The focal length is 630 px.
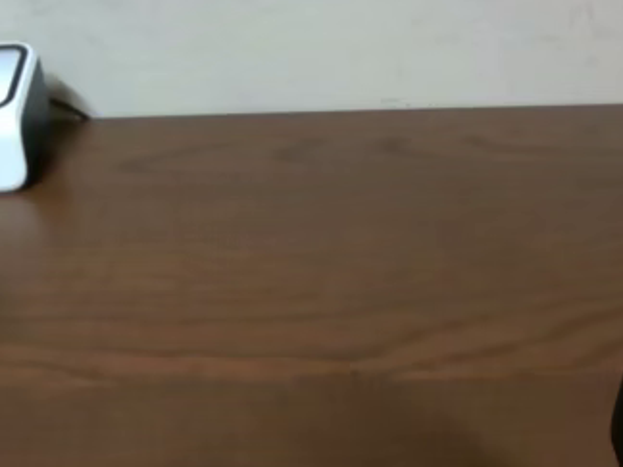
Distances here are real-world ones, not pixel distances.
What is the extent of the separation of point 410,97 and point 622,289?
295 millimetres

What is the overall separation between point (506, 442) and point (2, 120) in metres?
0.40

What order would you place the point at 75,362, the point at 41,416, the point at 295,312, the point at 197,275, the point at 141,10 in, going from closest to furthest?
1. the point at 41,416
2. the point at 75,362
3. the point at 295,312
4. the point at 197,275
5. the point at 141,10

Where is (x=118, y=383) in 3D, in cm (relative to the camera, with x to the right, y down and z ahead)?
(-9.9, 7.7, 31.8)

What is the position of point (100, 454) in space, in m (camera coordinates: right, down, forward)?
(-0.096, 0.101, 0.283)

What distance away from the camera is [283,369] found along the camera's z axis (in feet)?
1.07

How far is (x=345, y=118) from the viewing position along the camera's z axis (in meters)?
0.60

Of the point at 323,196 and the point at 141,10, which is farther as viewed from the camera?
the point at 141,10

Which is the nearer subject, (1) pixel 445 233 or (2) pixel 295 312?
(2) pixel 295 312

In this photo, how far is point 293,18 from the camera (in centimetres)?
56.2

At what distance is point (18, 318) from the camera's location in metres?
0.36

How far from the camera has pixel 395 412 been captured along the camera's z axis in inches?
11.94

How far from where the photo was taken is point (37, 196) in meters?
0.48

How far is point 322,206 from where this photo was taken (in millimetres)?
461

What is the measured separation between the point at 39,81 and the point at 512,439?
458 millimetres

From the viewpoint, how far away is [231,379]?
32.1cm

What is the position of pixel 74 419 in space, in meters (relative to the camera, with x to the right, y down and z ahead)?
(-0.115, 0.090, 0.298)

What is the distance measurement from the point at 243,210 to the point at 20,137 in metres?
0.18

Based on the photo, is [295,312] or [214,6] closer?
[295,312]

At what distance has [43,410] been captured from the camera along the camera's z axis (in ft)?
1.00

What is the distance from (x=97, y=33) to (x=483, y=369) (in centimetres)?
45.0

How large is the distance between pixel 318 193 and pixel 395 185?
0.06 metres

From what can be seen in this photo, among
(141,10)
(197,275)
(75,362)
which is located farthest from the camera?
(141,10)
